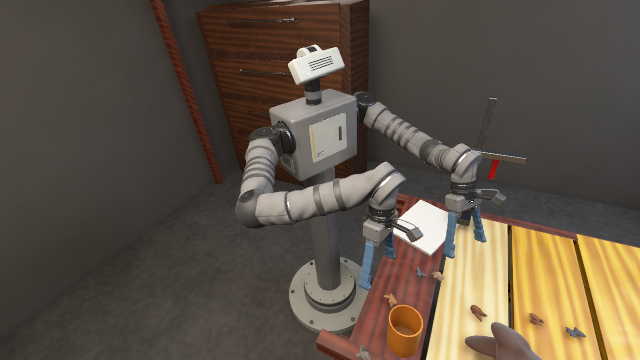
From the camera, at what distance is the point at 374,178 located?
0.615 m

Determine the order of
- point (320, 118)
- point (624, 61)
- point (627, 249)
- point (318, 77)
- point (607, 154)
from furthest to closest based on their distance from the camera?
point (607, 154)
point (624, 61)
point (627, 249)
point (320, 118)
point (318, 77)

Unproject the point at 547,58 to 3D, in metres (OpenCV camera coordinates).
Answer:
(1.596, -0.852, 2.005)

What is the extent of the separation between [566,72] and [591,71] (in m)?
0.133

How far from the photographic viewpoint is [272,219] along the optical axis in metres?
0.681

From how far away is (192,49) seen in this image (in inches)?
100.92

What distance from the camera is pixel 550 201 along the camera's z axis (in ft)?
7.927

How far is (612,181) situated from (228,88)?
324.5 cm

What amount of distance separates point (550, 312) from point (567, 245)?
36.9 cm

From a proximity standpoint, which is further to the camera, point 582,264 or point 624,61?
point 624,61

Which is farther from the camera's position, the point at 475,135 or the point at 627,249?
the point at 475,135

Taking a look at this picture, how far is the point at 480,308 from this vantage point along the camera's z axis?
3.254 feet

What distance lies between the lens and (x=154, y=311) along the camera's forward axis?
1881mm

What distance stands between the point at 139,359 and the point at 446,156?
6.427ft

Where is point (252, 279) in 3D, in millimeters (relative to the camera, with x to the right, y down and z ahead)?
(-478, 704, 2022)

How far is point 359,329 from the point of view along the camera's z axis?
0.967 m

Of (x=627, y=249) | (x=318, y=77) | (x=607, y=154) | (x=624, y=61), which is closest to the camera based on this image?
(x=318, y=77)

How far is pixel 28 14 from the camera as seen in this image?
1611 millimetres

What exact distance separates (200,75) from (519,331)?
290.5 centimetres

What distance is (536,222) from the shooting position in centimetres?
223.9

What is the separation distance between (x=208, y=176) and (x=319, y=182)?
212.4 centimetres

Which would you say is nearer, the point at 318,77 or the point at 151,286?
the point at 318,77

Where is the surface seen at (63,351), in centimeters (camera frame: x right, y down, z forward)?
(-153.9, 102.9, 171.5)
